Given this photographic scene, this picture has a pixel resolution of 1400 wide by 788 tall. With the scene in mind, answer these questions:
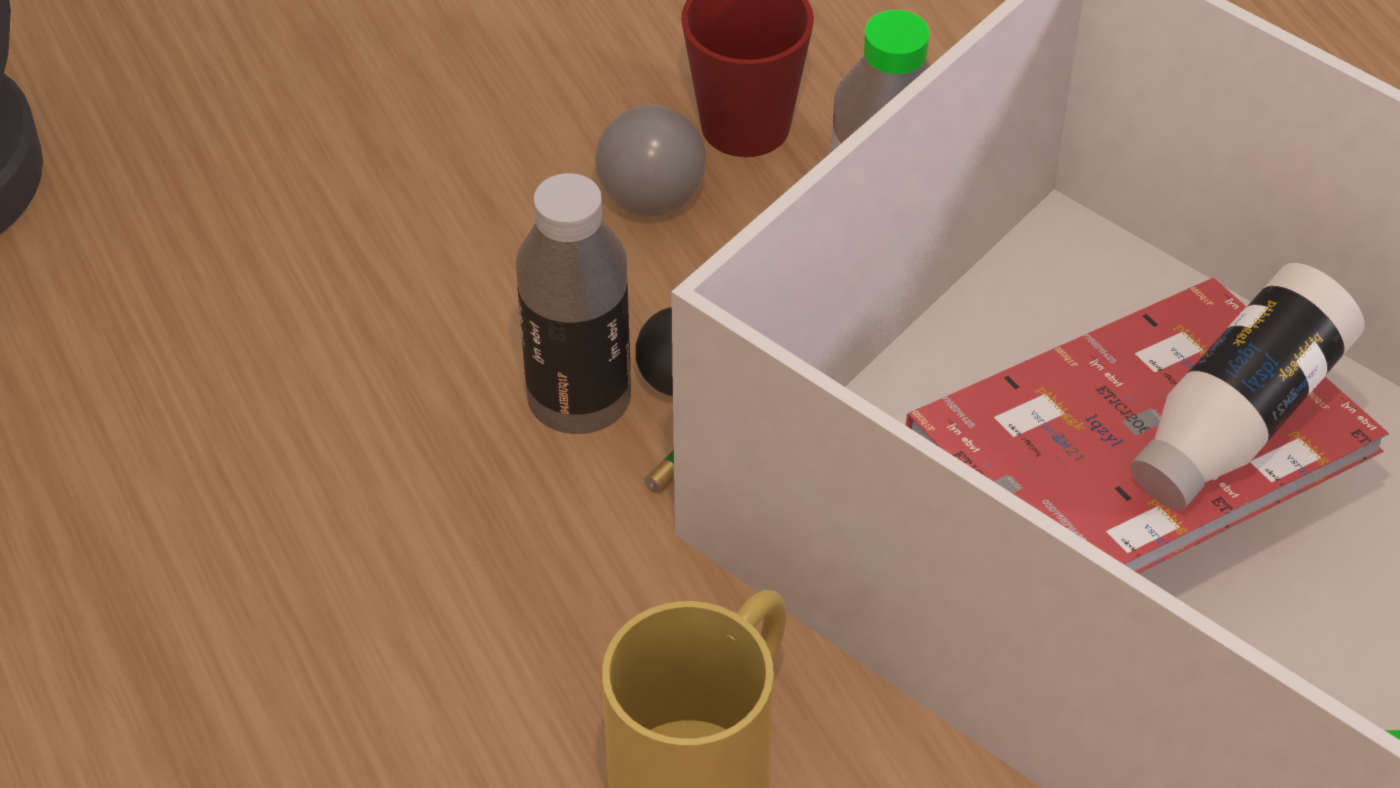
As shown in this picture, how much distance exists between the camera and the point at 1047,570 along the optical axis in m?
1.012

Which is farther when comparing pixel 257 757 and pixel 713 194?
pixel 713 194

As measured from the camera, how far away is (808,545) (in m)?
1.127

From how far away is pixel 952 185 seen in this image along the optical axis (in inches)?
48.58

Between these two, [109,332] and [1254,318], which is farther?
[109,332]

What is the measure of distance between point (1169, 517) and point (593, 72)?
0.444 metres

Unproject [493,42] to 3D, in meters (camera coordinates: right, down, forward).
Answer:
(-0.113, -0.192, 1.418)

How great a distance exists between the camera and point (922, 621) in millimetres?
1101

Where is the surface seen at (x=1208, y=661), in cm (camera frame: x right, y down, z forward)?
(19.2, 10.1, 97.6)

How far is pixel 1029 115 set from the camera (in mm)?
1264

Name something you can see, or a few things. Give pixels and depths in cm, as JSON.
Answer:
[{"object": "cup", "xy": [746, 89], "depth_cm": 131.4}, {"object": "bottle", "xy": [574, 310], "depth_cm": 117.4}]

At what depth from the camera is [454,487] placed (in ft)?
4.014

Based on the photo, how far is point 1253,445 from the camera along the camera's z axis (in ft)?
3.658

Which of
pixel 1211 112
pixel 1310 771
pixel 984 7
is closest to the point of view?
pixel 1310 771

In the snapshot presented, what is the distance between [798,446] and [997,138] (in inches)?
9.56

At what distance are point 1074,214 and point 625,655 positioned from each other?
1.299ft

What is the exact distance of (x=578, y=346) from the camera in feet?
3.917

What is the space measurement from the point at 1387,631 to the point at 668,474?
0.336 m
